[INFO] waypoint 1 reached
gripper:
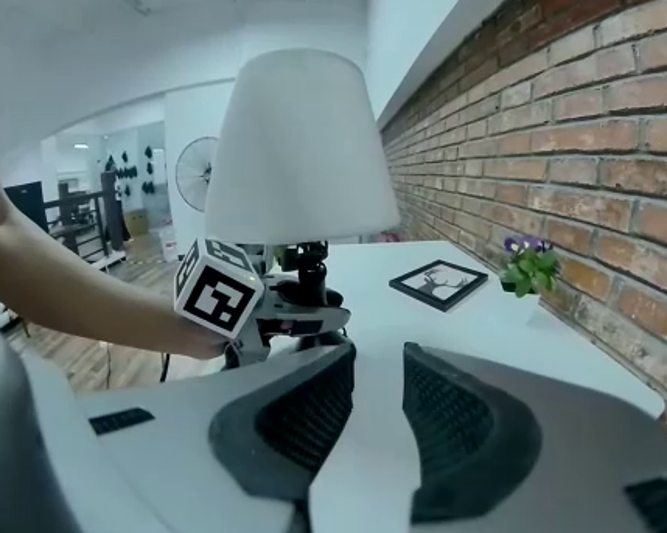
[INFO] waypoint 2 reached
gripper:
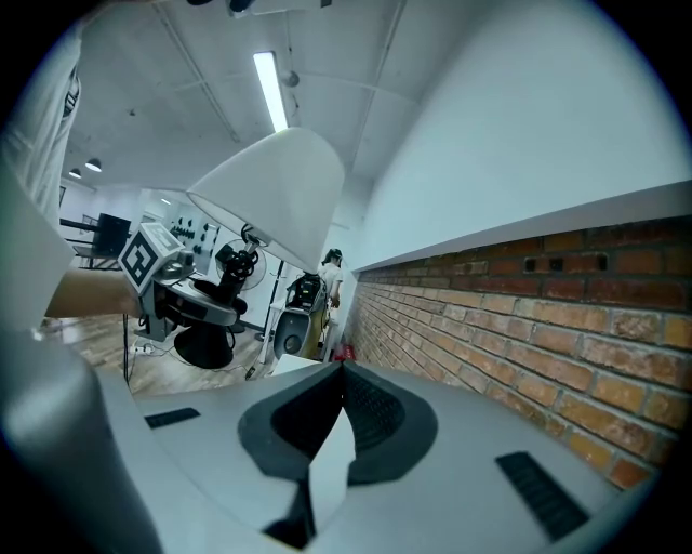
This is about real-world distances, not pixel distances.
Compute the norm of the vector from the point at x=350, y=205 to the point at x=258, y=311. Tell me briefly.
Approximately 231.7 cm.
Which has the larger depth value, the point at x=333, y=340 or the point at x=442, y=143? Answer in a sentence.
The point at x=333, y=340 is the more distant one.
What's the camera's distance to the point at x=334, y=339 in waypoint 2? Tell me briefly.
Estimated at 229.3 cm.
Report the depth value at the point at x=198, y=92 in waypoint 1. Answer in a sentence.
The camera is 207.6 cm from the point at x=198, y=92 in waypoint 1.
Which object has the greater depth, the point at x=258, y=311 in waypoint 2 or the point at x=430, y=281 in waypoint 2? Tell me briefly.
the point at x=258, y=311 in waypoint 2
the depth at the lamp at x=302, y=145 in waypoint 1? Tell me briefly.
Looks like 15.8 cm.
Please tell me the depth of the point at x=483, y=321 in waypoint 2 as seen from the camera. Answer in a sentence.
The point at x=483, y=321 in waypoint 2 sits about 41.0 cm away.
